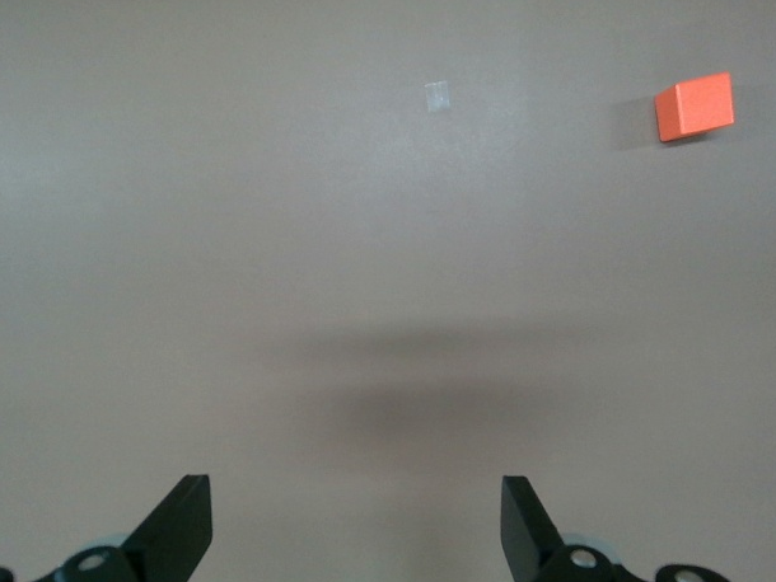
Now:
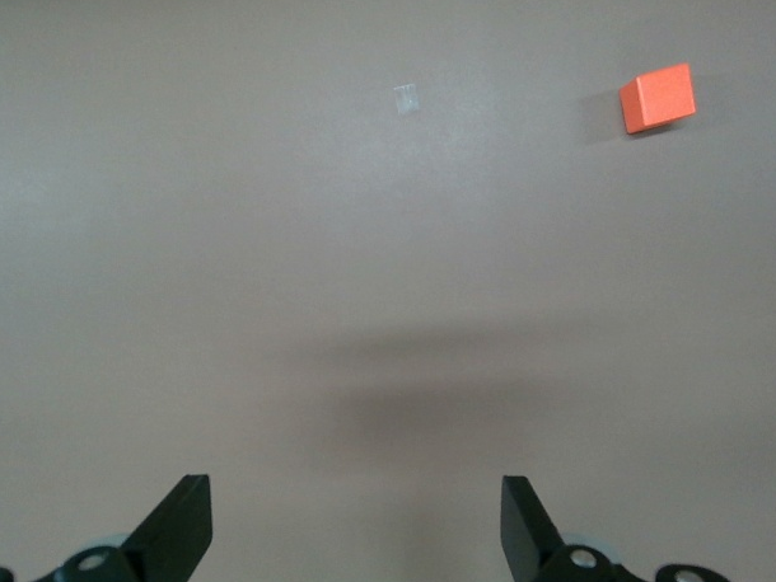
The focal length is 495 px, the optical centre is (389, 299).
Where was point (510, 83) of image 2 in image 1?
[544, 85]
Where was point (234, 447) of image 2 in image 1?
[244, 442]
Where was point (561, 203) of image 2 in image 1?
[590, 210]
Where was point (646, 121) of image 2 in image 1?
[683, 130]
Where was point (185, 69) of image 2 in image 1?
[212, 55]
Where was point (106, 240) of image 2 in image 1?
[123, 227]
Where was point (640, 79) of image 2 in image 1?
[679, 87]
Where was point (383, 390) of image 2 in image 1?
[399, 391]
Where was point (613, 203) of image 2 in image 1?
[643, 212]
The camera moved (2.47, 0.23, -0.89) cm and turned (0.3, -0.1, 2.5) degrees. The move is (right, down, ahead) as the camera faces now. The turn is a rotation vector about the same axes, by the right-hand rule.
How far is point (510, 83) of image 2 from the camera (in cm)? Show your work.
Match in image 1: (544, 85)
Lens distortion: small
With the camera's turn undone = (544, 85) rotated by (-0.3, 0.1, -2.5) degrees = (535, 81)
Disparity in x = 535 - 510 = 25 px
Pixels from centre = 535 - 389 = 146 px
Depth = (focal length * move right - pixels from centre * move ahead) / disparity = (495 * 2.47 - 146 * (-0.89)) / 25 = (1222.65 - (-129.94)) / 25 = 1352.59 / 25 = 54.1 cm
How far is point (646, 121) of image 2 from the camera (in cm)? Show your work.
Match in image 1: (683, 130)
Lens distortion: small
With the camera's turn undone = (683, 130) rotated by (-0.3, 0.1, -2.5) degrees = (676, 120)
Disparity in x = 676 - 646 = 30 px
Pixels from centre = 676 - 389 = 287 px
Depth = (focal length * move right - pixels from centre * move ahead) / disparity = (495 * 2.47 - 287 * (-0.89)) / 30 = (1222.65 - (-255.43)) / 30 = 1478.08 / 30 = 49.3 cm
